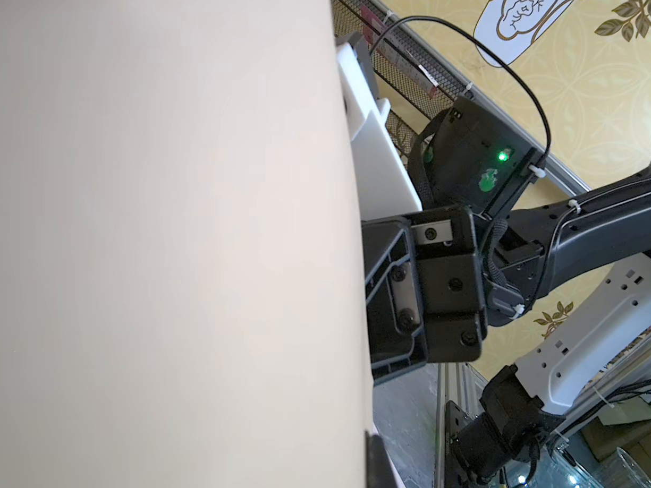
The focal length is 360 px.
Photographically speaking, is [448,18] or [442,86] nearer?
[442,86]

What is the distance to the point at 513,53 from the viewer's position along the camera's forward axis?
0.664 metres

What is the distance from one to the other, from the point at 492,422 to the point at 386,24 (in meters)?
0.630

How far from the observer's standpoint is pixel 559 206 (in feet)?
0.857

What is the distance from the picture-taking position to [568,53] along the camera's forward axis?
0.635 meters

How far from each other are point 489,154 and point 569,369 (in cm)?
32.8

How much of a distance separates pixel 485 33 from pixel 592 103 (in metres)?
0.237

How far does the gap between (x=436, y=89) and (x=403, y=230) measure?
57.1 centimetres

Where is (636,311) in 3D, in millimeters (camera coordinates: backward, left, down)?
(-338, -320, 65)

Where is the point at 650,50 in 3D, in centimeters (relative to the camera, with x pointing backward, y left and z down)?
(-59.3, -57.9, -32.3)

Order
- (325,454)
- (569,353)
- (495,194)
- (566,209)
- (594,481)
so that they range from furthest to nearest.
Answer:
(594,481) → (569,353) → (566,209) → (495,194) → (325,454)

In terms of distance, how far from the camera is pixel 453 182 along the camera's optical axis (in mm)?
197

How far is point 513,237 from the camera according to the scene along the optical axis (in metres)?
0.239

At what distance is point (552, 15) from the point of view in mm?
635

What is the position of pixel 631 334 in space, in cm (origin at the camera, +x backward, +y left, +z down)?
(-34.9, -32.5, 9.0)

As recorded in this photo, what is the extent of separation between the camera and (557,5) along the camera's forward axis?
0.630 m

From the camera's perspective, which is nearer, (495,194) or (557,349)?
(495,194)

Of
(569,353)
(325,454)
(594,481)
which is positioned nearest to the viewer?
(325,454)

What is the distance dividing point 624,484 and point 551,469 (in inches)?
6.82

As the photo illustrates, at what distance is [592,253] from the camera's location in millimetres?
249

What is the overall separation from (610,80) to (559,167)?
171 millimetres

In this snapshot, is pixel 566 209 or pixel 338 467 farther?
pixel 566 209

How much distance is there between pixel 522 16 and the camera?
2.135ft
